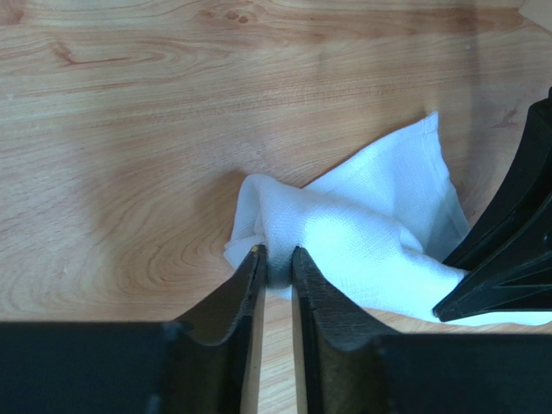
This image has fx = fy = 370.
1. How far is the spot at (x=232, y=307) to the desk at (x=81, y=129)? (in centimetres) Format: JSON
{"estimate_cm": 10.7}
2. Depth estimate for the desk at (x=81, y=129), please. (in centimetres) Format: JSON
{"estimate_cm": 15.0}
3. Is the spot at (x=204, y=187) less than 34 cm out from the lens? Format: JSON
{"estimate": true}
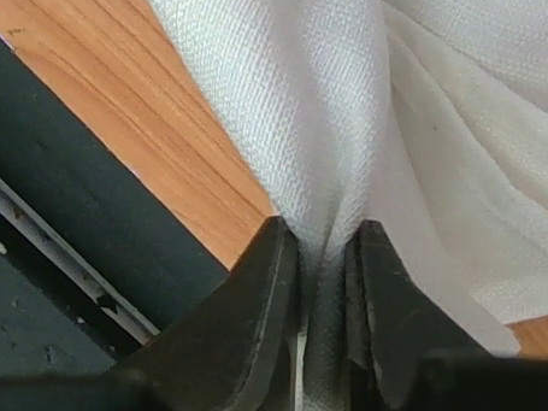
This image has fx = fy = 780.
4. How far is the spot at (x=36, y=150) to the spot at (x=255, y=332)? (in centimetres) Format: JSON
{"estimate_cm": 13.0}
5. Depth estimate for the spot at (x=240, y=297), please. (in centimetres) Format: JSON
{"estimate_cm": 10.3}
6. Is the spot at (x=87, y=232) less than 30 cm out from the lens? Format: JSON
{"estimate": true}
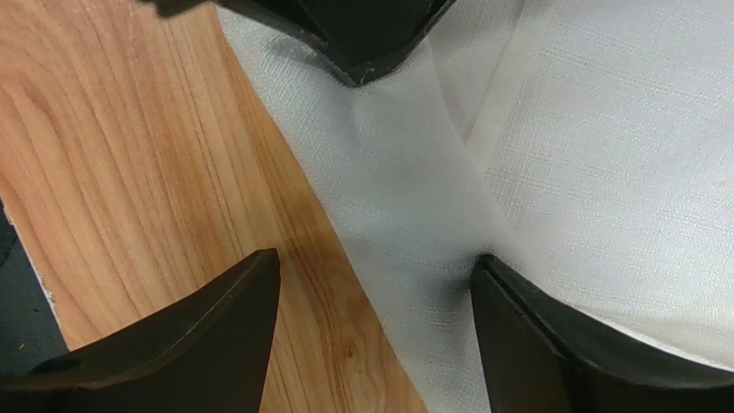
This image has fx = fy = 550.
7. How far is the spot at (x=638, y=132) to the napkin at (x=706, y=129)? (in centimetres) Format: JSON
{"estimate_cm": 2.6}
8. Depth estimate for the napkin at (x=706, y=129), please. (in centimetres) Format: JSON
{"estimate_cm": 17.0}
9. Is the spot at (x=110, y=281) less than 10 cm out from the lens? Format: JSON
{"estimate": false}
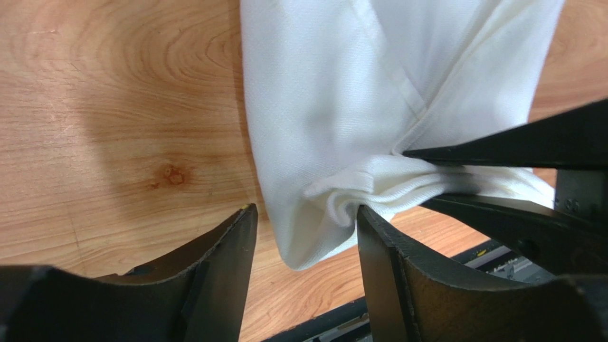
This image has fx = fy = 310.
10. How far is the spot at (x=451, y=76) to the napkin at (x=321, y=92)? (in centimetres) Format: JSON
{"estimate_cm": 9.0}
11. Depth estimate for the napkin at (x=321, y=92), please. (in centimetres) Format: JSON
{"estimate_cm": 15.2}
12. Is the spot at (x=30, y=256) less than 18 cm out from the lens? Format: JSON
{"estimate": true}
